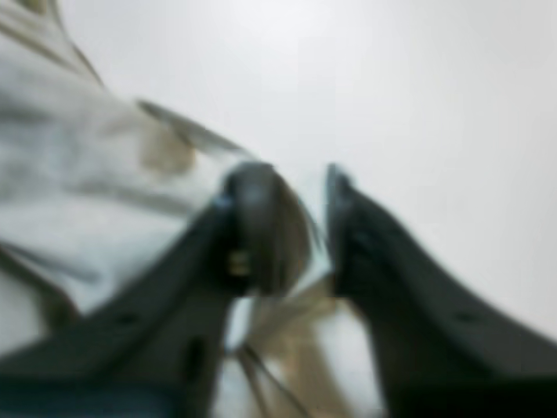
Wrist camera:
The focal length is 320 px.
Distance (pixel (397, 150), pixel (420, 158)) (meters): 0.008
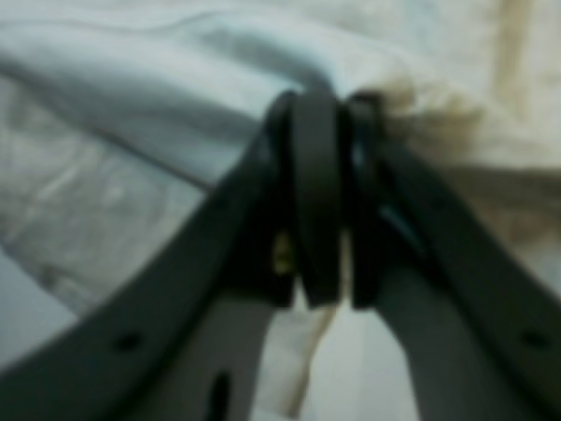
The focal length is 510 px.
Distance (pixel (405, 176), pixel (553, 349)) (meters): 0.041
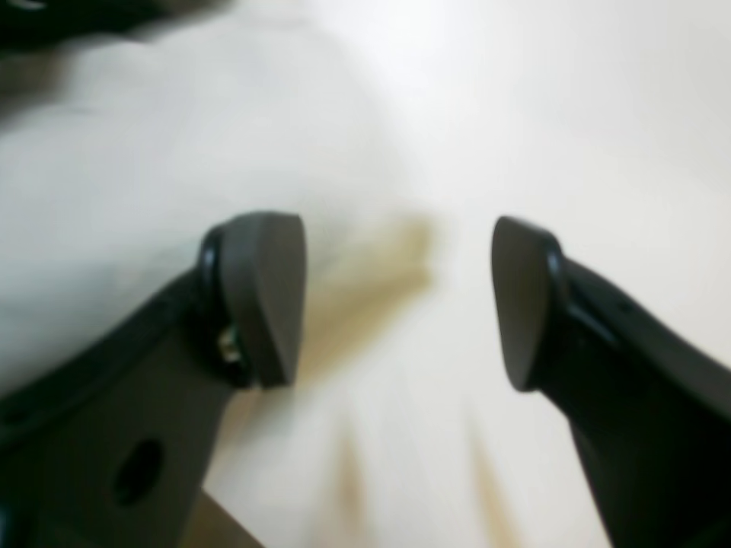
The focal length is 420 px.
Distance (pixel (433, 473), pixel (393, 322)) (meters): 0.086
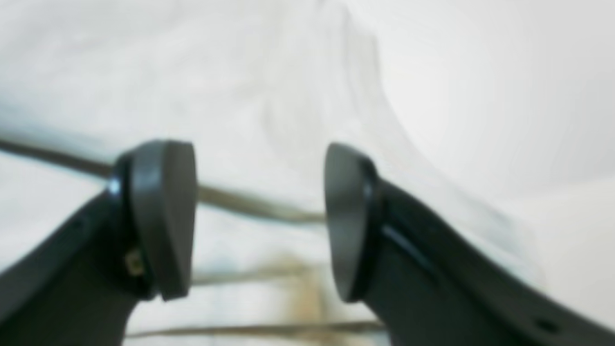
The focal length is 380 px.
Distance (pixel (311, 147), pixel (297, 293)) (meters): 0.083
